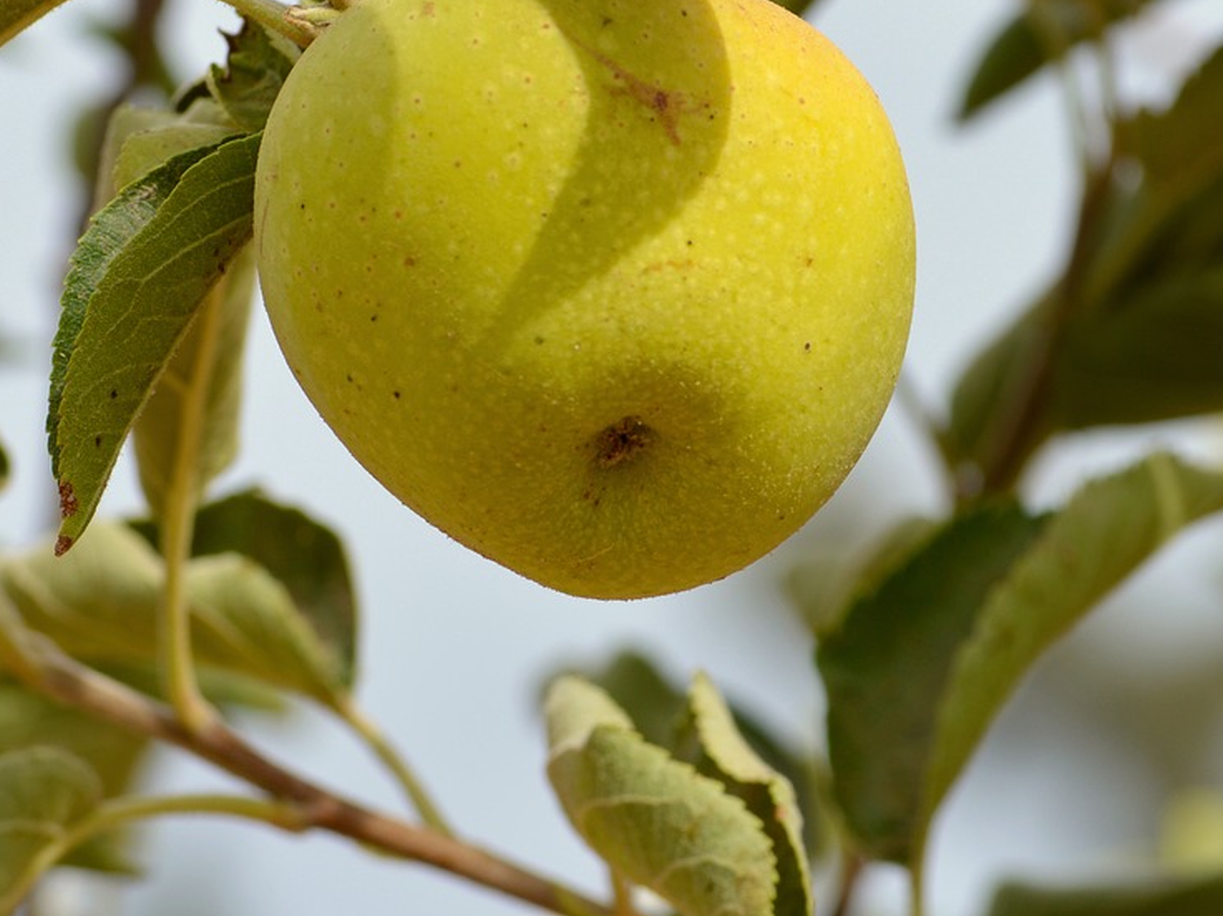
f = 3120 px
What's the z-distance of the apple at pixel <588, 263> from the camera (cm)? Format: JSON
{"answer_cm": 29.2}
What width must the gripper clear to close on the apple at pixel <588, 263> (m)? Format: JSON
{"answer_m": 0.065}
